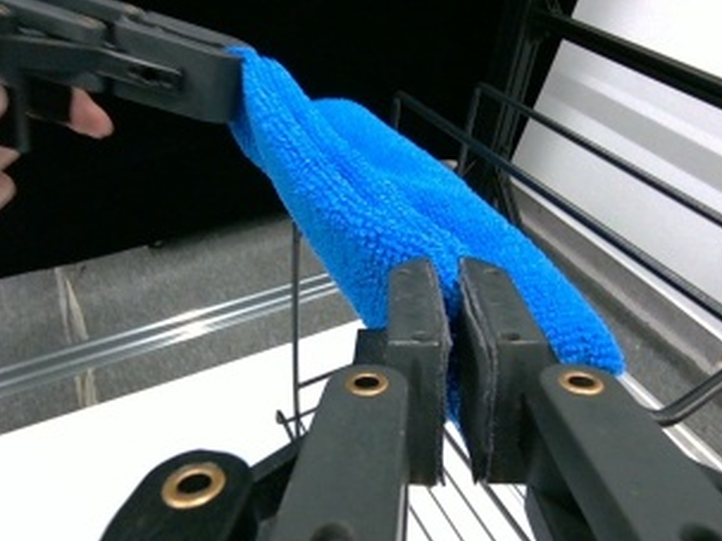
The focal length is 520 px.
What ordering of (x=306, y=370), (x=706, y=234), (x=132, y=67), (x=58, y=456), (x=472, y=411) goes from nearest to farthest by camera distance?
(x=472, y=411) → (x=132, y=67) → (x=58, y=456) → (x=306, y=370) → (x=706, y=234)

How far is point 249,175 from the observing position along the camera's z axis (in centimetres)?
138.0

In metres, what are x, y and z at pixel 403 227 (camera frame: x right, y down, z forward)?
(0.010, -0.010, 0.121)

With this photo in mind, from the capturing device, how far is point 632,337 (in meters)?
1.35

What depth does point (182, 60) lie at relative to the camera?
0.18 meters

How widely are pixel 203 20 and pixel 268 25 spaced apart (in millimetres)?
135

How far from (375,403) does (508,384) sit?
2.2 cm

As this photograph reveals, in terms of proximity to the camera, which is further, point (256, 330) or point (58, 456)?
point (256, 330)

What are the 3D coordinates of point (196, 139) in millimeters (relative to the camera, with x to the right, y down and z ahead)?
(-381, -307, 1237)

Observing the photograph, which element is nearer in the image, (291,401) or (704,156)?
(291,401)

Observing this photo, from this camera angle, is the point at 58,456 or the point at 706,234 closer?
the point at 58,456

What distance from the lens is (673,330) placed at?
1.36 meters

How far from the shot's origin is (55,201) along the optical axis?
117.1cm

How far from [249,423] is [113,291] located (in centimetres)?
113.6

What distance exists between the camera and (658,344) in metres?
1.33

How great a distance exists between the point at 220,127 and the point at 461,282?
4.098ft

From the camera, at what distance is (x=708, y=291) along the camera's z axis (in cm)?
126.4

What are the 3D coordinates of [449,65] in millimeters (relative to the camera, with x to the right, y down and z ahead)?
(242, -558, 1388)

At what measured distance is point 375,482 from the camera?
51mm

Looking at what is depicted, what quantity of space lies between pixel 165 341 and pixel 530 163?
1.22m

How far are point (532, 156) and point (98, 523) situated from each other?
5.235 ft

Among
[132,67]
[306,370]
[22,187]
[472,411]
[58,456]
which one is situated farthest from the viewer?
[22,187]

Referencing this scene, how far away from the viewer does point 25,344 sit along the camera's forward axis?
1256 millimetres
